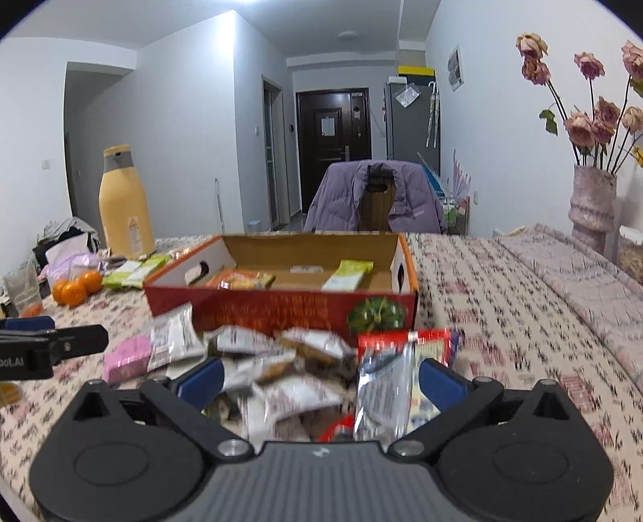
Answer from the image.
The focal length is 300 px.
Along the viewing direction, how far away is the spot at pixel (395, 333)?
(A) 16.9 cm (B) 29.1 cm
B
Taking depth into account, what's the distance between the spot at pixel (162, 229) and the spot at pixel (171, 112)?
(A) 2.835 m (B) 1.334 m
B
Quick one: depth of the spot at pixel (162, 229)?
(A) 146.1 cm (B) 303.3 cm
B
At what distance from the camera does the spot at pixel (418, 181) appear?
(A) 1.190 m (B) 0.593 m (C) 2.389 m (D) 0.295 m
A
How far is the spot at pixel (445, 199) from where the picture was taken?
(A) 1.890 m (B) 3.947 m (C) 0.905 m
A
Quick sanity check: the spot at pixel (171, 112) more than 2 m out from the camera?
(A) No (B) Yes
B
